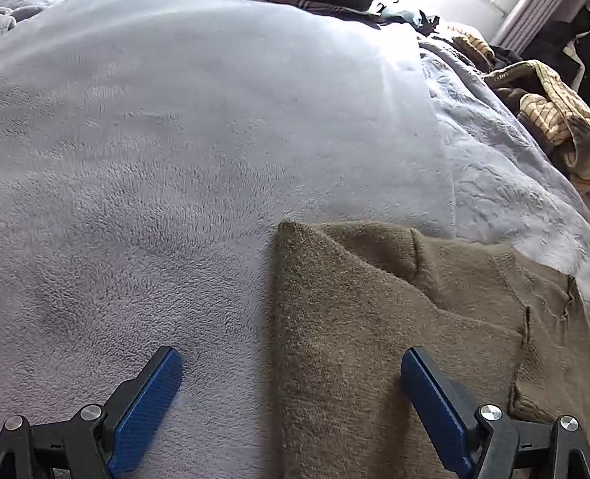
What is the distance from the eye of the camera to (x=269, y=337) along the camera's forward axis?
0.391 ft

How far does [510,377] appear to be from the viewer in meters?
0.134

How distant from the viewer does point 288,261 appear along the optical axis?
0.135m

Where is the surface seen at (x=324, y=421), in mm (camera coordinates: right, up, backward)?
(11, -66, -96)

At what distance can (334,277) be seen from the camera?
135 mm

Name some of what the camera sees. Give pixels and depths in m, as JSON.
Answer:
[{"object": "bed", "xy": [131, 166], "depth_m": 0.130}, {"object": "brown sweater", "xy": [388, 373], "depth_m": 0.115}]

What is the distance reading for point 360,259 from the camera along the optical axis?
0.158 meters

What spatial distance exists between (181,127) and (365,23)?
502mm

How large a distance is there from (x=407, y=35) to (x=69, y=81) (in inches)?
23.91

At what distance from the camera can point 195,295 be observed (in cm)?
11.5

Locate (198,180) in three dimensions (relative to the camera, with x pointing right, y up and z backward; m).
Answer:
(-0.047, 0.029, -0.142)

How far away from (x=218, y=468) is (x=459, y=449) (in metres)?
0.080

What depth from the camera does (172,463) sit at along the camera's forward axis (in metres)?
0.077

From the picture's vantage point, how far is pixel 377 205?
18.7 cm

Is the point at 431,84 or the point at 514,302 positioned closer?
the point at 514,302

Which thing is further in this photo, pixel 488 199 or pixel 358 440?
pixel 488 199

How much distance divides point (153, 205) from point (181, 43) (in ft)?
0.531

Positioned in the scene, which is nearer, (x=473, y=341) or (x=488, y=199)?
(x=473, y=341)
